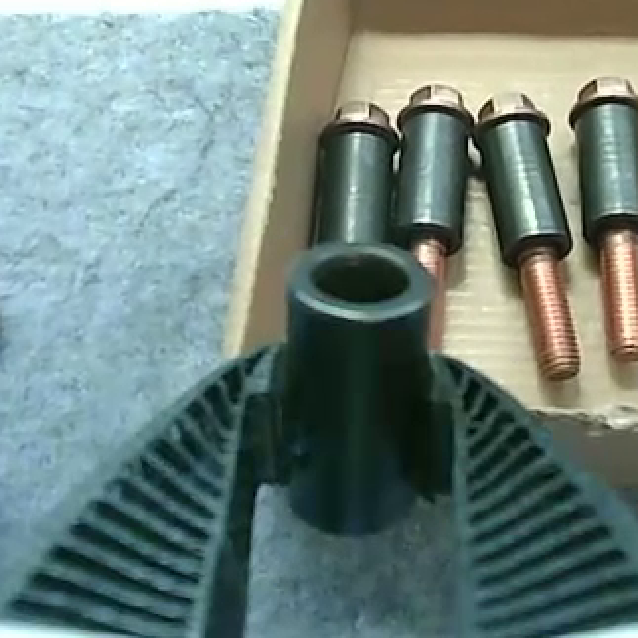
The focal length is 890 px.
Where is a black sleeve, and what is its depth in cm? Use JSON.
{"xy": [356, 324], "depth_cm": 10.4}
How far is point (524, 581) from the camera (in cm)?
8.4
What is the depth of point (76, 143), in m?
0.252
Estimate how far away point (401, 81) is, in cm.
26.0
